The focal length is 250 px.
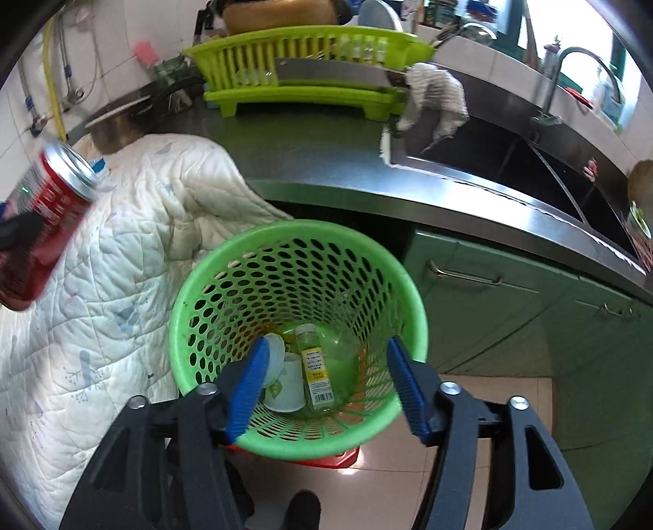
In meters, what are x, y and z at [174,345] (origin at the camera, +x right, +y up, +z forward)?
(-0.156, -0.071, 0.219)

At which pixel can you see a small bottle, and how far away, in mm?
(316,367), 396 mm

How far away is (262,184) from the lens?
0.908 ft

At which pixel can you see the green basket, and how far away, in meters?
[408, 294], 0.258 meters

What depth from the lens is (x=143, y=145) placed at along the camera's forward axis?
1.169 feet

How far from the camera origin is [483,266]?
0.308m

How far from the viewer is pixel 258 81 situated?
0.342 metres

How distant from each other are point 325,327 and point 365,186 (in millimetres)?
285

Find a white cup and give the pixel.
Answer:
(286, 387)

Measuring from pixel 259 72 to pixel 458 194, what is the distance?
0.388m

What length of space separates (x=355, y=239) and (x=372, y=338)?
15.1 cm

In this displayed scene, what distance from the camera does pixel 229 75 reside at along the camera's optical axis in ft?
1.088

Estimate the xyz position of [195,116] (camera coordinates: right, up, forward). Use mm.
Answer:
(-303, 376, 439)

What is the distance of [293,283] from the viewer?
390mm

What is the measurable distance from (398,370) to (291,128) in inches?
15.41

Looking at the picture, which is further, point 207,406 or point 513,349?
point 513,349

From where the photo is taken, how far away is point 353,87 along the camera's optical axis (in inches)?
12.66

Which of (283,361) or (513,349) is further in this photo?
(513,349)

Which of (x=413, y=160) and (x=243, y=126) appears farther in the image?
(x=243, y=126)

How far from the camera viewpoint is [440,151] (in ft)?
1.148
